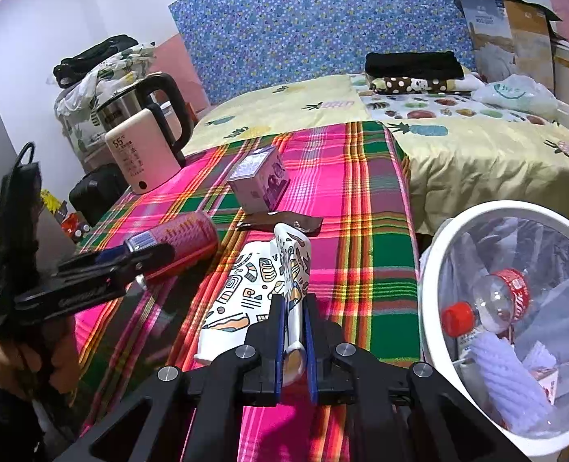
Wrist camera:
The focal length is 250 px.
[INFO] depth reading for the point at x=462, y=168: 416 mm
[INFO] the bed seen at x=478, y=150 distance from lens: 406 mm
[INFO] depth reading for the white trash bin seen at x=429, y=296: 150 mm
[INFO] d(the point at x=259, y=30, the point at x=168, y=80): 1075 mm
